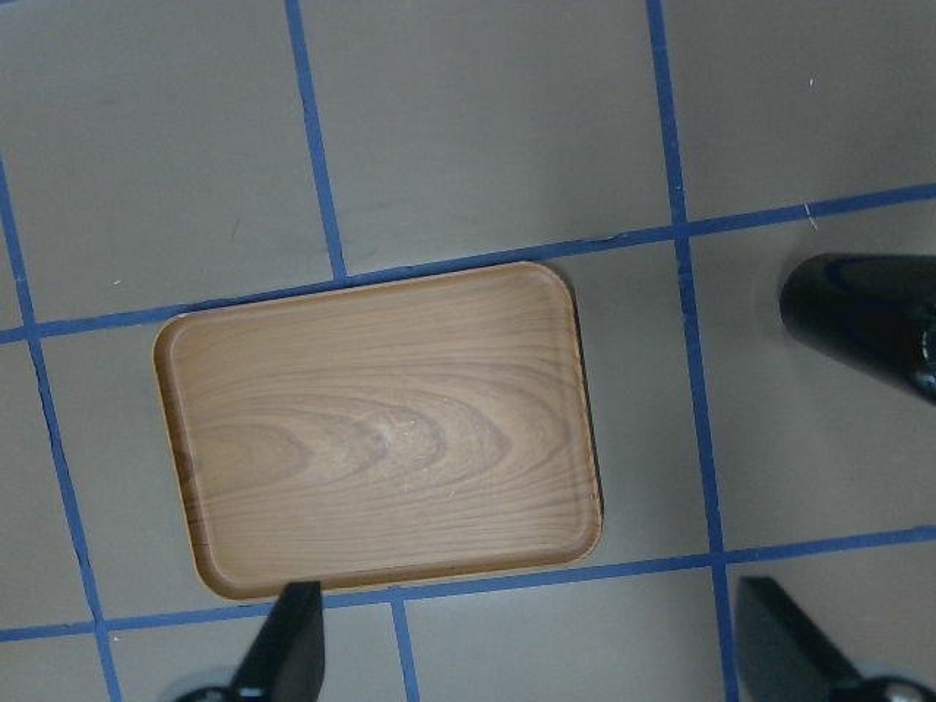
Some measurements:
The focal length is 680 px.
From this photo, how wide is the tray? [cm] Digits only.
Answer:
31.1
Find the depth of the tray. [cm] Digits only.
Answer:
50.0
